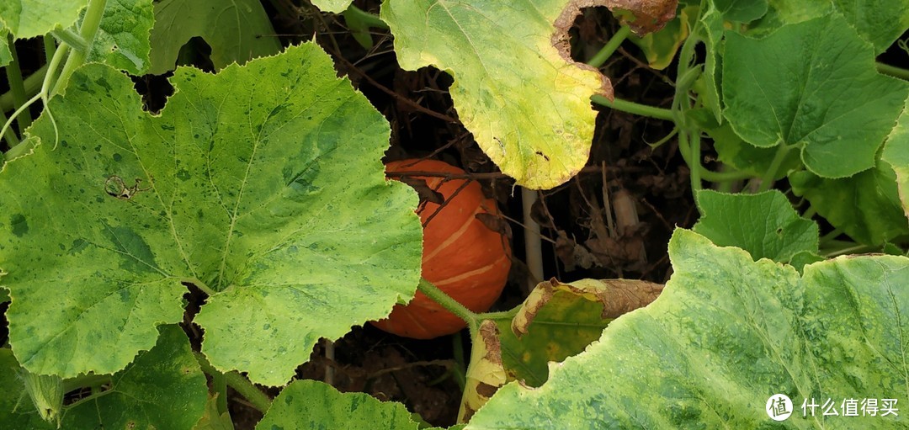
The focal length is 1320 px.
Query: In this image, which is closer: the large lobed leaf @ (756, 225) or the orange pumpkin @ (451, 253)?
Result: the large lobed leaf
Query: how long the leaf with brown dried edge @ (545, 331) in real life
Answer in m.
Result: 0.23 m
